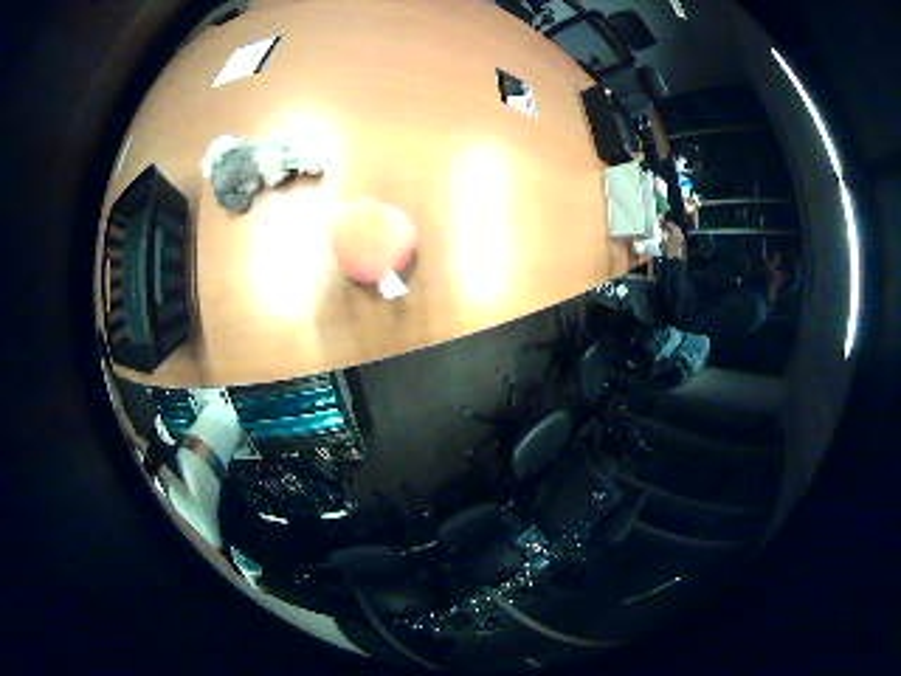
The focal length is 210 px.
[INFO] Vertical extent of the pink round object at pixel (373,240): 9.9 cm
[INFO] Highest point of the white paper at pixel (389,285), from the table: 10.5 cm
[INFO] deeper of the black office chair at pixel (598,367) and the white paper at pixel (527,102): the black office chair
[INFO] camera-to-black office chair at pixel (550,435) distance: 107.9 cm
